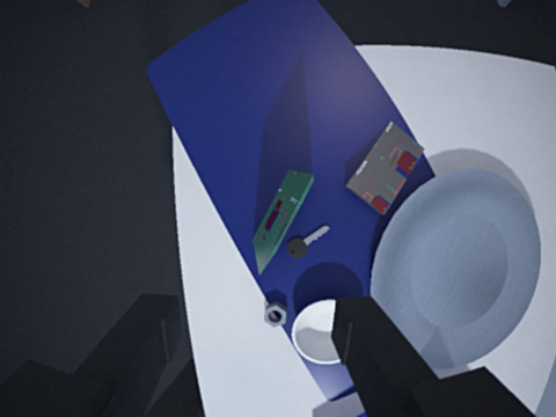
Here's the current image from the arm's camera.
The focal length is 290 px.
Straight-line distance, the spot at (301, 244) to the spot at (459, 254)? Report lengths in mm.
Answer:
199 mm
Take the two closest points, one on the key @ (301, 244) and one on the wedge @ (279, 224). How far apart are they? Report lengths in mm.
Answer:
9 mm
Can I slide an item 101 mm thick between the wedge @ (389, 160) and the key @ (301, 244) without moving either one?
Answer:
No
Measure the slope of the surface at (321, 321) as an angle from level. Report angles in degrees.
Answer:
0 deg
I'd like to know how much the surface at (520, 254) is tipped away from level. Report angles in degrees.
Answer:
16 deg
